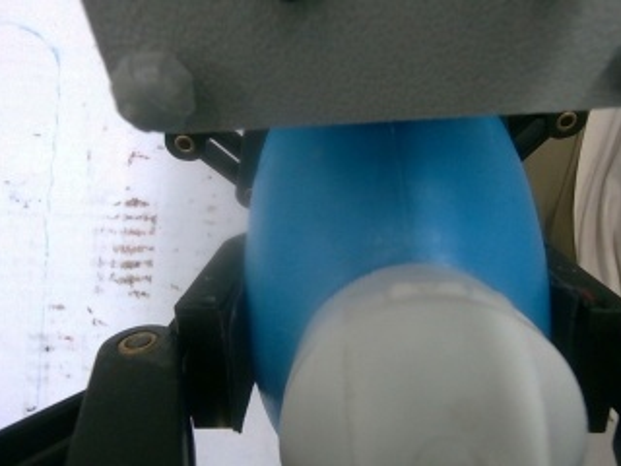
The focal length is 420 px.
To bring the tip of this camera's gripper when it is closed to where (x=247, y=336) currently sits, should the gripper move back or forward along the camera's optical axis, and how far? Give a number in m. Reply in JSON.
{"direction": "back", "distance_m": 0.030}

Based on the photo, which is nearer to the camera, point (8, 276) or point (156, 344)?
point (156, 344)

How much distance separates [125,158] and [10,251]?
0.108 m

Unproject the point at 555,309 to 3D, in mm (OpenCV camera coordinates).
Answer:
(47, 15, 77)

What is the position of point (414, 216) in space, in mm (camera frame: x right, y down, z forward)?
(17, -3, 68)

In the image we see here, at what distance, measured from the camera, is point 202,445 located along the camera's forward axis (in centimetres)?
32.4

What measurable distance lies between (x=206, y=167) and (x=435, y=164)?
0.873 feet

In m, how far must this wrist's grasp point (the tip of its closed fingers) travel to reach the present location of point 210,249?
0.225

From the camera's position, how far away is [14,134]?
1.049 ft

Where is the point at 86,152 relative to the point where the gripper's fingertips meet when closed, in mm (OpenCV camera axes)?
(-181, -66, 206)

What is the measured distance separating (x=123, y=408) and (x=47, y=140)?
1.058ft

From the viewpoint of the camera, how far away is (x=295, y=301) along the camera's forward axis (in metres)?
0.073

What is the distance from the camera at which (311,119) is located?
0.061 m

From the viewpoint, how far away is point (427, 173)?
0.070 meters

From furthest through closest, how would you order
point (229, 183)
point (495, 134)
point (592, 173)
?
point (592, 173) → point (229, 183) → point (495, 134)

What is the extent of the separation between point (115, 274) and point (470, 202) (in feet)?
1.000

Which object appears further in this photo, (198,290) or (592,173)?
(592,173)

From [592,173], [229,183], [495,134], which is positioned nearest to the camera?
[495,134]

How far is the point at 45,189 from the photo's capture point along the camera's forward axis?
1.051ft

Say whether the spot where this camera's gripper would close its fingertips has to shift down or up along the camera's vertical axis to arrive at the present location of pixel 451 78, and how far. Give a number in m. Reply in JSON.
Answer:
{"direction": "up", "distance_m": 0.029}

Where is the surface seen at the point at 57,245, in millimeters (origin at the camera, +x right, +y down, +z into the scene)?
(-184, 9, 321)

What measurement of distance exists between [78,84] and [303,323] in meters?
0.321

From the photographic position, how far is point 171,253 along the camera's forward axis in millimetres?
319

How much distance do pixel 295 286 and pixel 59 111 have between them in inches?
12.54

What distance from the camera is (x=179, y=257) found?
31.9 centimetres

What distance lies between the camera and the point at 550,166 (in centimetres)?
42.0
